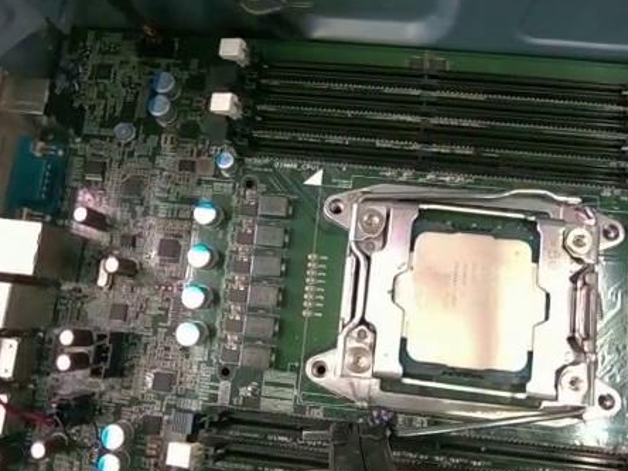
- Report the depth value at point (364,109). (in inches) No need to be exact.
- 8 in
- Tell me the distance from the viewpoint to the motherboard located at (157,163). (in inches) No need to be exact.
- 8 in
